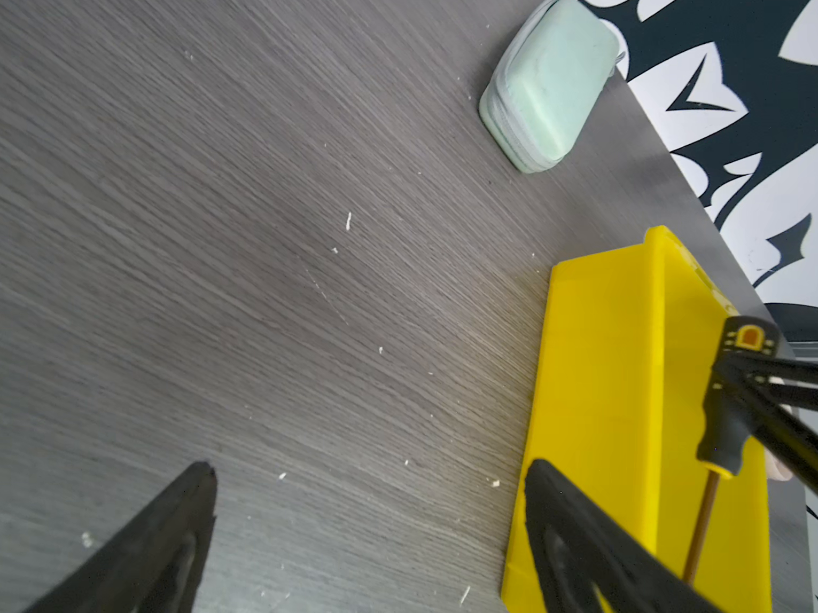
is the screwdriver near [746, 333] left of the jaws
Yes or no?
No.
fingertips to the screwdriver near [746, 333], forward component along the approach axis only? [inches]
4.7
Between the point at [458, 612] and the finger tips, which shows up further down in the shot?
The point at [458, 612].
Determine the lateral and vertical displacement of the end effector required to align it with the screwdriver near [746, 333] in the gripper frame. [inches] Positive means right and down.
9.5, 1.4
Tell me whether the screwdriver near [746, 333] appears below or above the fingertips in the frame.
Above.
